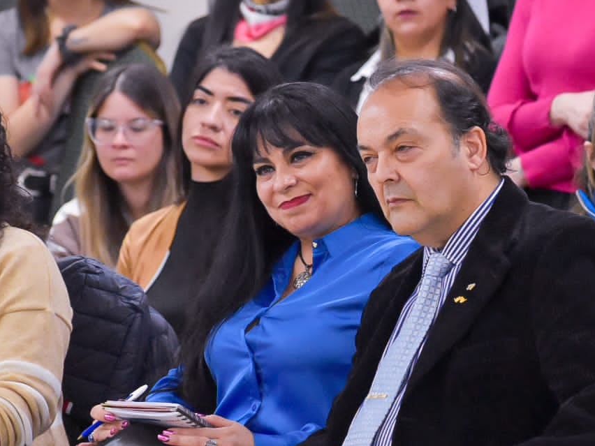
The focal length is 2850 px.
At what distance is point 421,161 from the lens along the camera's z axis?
391cm

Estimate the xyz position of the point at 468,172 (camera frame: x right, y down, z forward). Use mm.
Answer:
(237, -71, 3943)

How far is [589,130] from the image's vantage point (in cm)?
619

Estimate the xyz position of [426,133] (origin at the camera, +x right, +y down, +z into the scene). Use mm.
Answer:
(177, -123, 3929)

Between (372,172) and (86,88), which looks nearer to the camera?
(372,172)

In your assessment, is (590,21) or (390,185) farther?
(590,21)

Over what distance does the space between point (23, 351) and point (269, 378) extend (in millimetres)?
444

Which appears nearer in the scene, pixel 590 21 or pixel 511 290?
pixel 511 290

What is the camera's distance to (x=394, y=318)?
161 inches

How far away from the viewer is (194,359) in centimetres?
492

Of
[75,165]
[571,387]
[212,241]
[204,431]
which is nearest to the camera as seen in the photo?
[571,387]

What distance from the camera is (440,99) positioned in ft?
13.0

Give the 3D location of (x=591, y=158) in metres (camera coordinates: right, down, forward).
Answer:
(0.64, -0.14, 6.17)

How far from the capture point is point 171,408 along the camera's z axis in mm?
4431

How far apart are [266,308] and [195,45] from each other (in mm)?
3869

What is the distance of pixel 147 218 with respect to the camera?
694cm

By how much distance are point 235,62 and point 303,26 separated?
4.39ft

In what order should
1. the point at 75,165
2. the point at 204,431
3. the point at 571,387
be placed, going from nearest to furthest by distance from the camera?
the point at 571,387, the point at 204,431, the point at 75,165

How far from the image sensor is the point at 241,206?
16.5 ft

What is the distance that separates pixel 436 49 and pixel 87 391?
2307 mm

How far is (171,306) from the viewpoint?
6.45 meters

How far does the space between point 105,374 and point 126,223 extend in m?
2.11

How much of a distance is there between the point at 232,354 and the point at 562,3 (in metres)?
2.56
